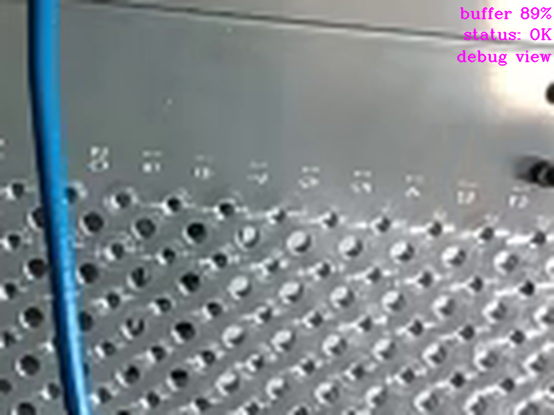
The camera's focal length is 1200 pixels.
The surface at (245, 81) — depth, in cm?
45.1 cm
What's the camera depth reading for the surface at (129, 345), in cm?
46.7 cm
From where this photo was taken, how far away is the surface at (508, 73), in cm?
46.5 cm
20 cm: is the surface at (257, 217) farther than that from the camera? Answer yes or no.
Yes
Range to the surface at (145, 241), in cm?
45.9 cm
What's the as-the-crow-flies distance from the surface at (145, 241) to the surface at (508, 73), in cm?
14.7 cm
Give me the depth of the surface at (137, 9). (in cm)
43.9 cm
